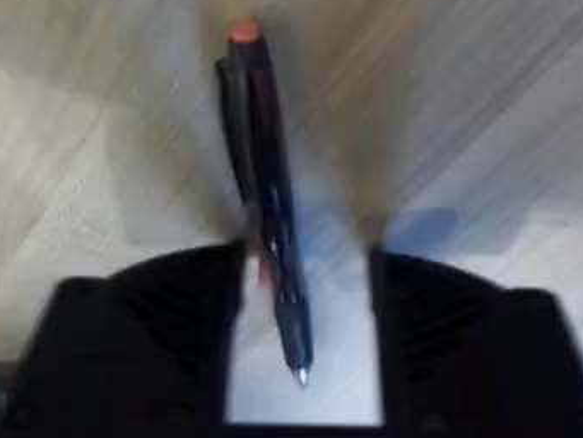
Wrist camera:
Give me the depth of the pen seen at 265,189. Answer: About 179mm.
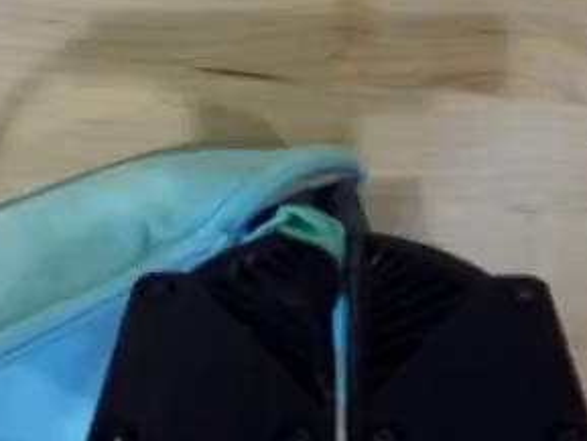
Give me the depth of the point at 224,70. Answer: About 279mm.
